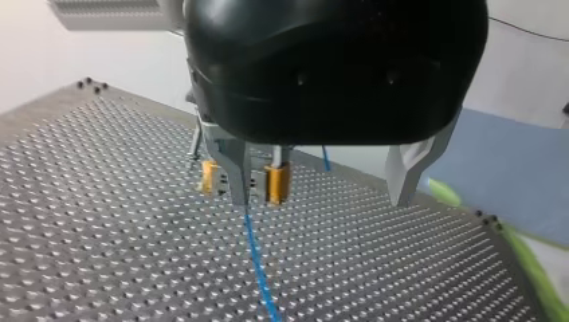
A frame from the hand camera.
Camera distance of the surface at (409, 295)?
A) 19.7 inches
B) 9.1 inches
A)
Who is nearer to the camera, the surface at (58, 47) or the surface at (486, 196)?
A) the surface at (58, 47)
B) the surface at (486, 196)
B)
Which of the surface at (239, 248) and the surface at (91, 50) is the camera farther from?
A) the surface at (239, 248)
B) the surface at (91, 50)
B)
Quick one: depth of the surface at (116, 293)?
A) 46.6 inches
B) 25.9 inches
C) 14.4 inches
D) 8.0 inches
C)
